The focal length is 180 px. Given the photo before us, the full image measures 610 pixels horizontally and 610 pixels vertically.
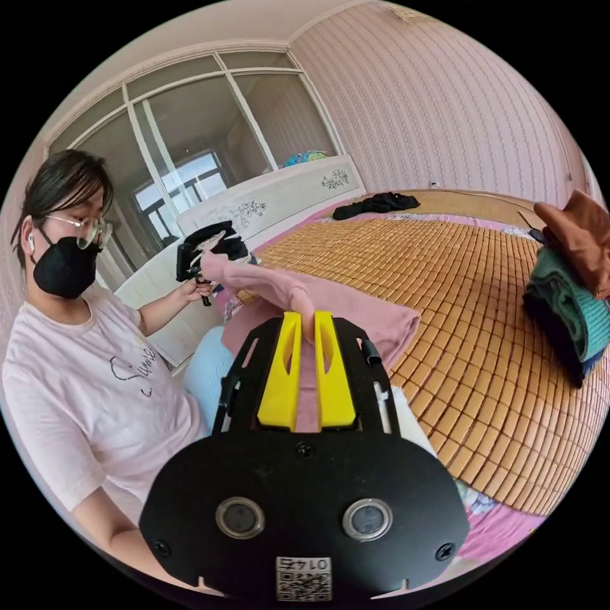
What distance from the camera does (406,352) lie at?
10.61 inches

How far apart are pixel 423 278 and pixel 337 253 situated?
1.231 ft

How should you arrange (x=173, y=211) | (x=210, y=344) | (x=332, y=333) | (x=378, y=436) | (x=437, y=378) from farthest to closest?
(x=173, y=211) → (x=210, y=344) → (x=437, y=378) → (x=332, y=333) → (x=378, y=436)

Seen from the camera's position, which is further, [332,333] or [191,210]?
[191,210]

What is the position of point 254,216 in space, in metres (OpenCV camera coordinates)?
(-0.403, -0.734, 1.251)

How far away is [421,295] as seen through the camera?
353mm

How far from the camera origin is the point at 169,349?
1.27m

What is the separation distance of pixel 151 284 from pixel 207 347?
1.05m

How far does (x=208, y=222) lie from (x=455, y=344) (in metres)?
1.46

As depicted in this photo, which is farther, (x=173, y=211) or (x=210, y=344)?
(x=173, y=211)

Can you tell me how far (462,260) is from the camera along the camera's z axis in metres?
0.38

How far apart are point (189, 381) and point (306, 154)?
2.20 m

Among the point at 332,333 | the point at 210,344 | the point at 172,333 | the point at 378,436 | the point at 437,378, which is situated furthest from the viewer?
the point at 172,333

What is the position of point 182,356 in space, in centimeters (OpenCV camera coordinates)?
(-111.9, 41.4, 135.0)

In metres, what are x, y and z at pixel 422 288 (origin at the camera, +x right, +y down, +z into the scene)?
(0.280, -0.055, 0.373)

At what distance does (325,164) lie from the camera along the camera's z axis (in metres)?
1.43

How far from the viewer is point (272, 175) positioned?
1.23 meters

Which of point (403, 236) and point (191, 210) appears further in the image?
point (191, 210)

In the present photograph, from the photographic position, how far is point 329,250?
739 millimetres

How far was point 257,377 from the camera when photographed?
0.07 metres

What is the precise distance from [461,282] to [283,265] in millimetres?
679

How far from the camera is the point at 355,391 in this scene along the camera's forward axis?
0.217 ft
